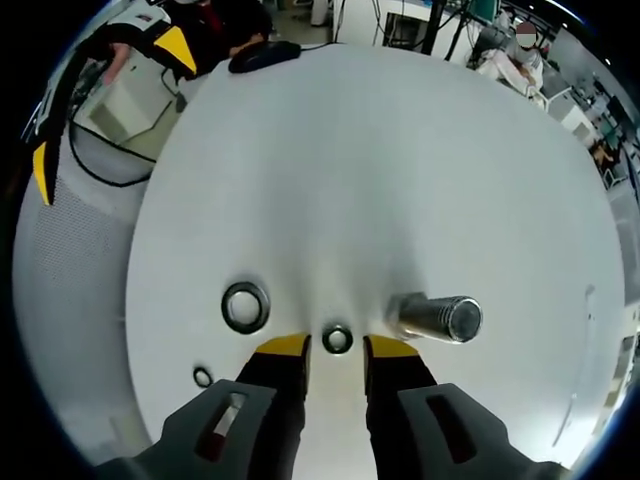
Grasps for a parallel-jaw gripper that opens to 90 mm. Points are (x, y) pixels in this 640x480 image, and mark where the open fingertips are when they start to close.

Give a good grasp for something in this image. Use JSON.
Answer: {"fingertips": [[402, 350], [457, 290]]}

